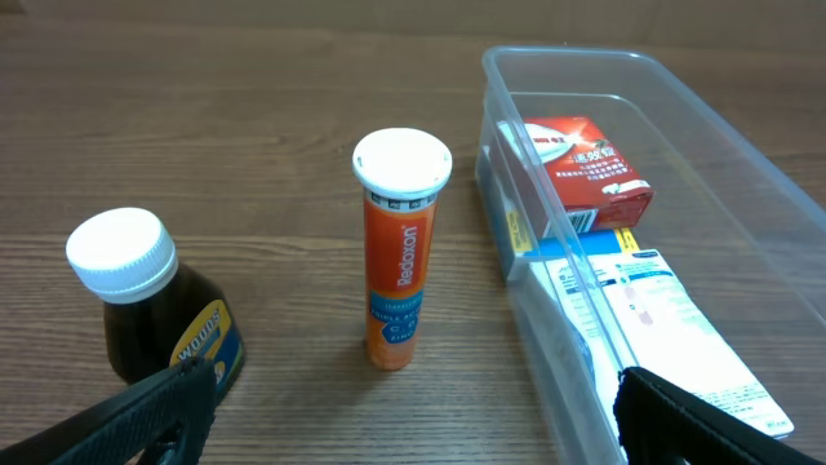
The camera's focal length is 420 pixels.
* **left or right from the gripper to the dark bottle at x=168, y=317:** left
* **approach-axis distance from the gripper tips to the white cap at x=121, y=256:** 4.9 cm
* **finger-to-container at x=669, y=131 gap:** 30.1 cm
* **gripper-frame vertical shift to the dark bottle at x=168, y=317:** down by 2.6 cm
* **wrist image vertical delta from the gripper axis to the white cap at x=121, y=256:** up by 0.5 cm
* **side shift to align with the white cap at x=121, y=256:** left by 9.5 cm
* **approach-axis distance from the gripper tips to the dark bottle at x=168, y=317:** 5.8 cm
